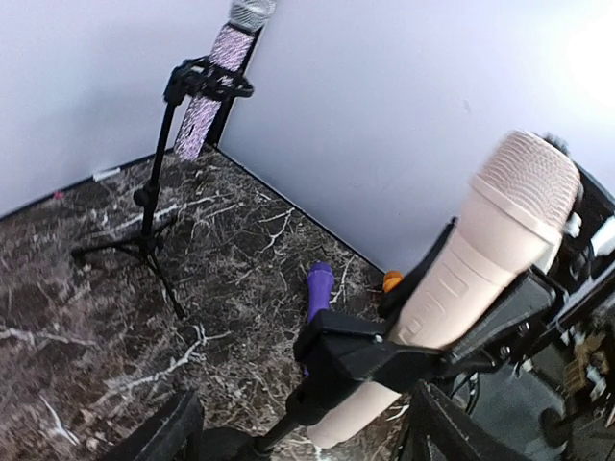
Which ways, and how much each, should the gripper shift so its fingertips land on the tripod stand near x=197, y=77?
Left 108 millimetres, up 109 millimetres, forward 275 millimetres
